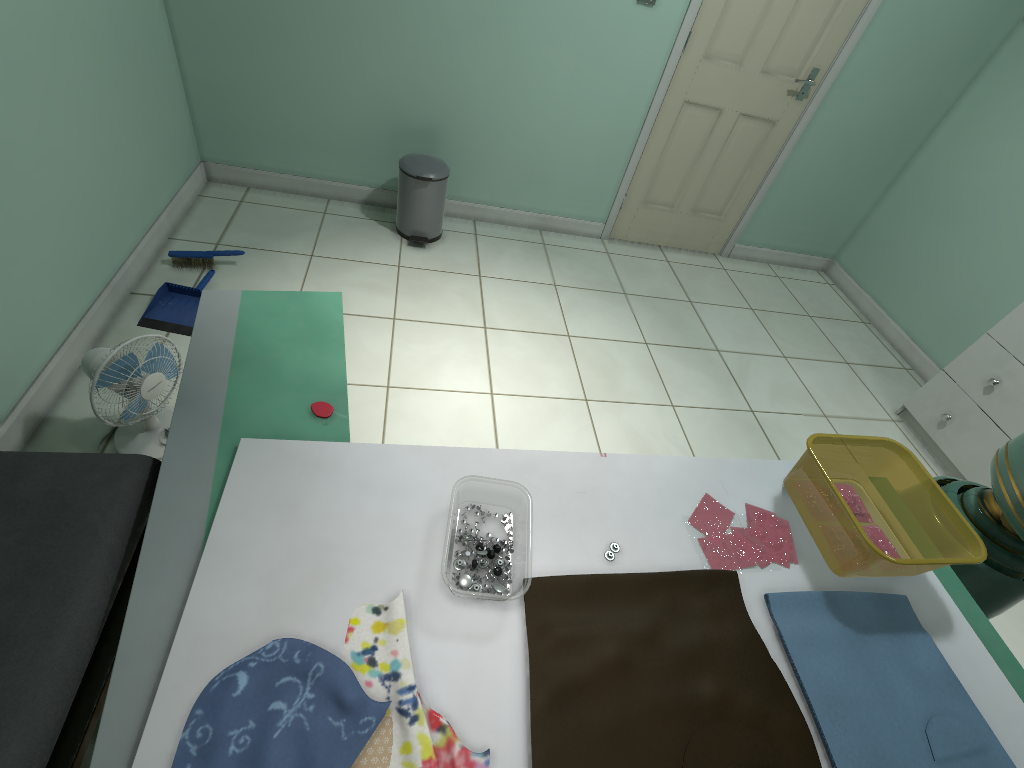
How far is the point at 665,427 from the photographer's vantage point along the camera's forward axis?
2026 mm

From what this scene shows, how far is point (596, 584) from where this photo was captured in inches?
28.48

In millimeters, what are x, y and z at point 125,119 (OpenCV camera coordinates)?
(-1429, -978, 1814)

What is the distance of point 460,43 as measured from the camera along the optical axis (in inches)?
87.74

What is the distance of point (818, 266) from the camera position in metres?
3.37

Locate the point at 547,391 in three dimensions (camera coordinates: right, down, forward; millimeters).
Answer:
(146, 31, 2023)

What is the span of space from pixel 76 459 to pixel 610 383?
5.837 feet

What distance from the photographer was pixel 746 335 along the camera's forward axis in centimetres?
263.9

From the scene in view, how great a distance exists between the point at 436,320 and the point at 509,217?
1.03 m

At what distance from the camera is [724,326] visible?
2.65 metres

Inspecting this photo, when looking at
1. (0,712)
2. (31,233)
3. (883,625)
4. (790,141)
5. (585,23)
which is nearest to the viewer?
(0,712)

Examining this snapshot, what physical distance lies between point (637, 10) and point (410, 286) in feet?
5.28

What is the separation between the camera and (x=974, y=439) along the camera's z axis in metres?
2.08

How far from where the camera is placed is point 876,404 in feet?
8.07

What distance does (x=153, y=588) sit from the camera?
24.43 inches

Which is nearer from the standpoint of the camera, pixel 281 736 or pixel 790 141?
pixel 281 736

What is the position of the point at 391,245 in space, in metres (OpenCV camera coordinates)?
(-0.615, -0.707, 2.502)

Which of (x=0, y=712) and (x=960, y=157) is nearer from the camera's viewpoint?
(x=0, y=712)

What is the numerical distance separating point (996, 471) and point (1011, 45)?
262.8 centimetres

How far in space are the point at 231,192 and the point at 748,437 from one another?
276.6 cm

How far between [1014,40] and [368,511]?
145.25 inches

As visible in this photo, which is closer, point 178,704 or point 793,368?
point 178,704

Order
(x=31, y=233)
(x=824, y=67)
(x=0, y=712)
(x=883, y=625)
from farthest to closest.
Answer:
(x=824, y=67) → (x=31, y=233) → (x=883, y=625) → (x=0, y=712)
